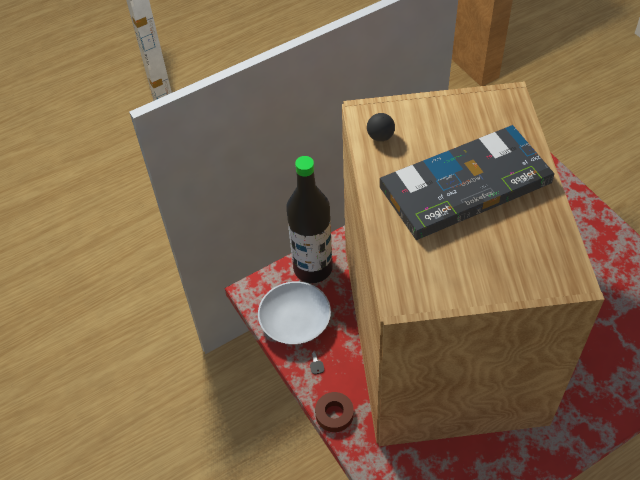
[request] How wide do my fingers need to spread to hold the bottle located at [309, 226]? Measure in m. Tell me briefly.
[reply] 0.07 m wide.
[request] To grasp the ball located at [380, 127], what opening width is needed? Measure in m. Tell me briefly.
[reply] It's about 0.04 m across.
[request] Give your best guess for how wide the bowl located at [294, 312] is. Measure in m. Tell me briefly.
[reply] Looks like 0.12 m.
